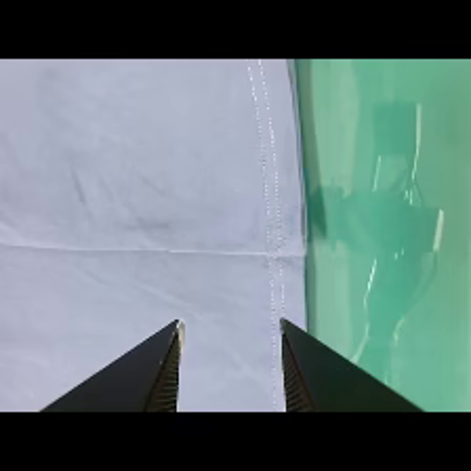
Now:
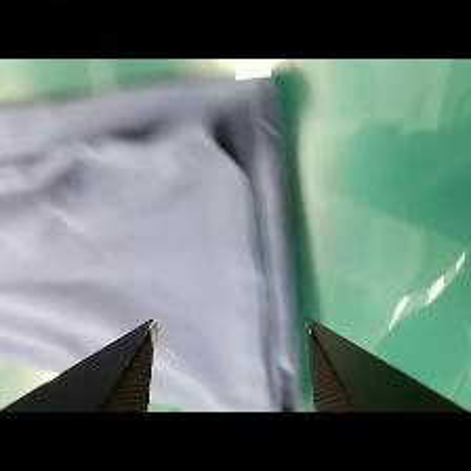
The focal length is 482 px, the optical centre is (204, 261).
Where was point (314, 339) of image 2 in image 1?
on the gripper
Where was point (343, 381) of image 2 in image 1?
on the gripper
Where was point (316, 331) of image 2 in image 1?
on the gripper
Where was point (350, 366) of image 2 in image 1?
on the gripper
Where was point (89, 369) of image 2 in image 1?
on the gripper
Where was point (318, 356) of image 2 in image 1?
on the gripper
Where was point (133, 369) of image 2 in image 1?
on the gripper
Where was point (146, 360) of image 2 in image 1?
on the gripper
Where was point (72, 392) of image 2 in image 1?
on the gripper
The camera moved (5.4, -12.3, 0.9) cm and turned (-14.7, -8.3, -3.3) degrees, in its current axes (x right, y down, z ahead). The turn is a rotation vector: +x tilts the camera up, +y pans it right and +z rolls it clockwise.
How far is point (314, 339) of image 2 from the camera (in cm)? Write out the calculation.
Same point in image 1: it moves with the camera, so can't triangulate
Depth by eye ≈ 15.1 cm
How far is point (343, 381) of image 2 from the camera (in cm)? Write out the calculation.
Same point in image 1: it moves with the camera, so can't triangulate
Depth by eye ≈ 12.6 cm
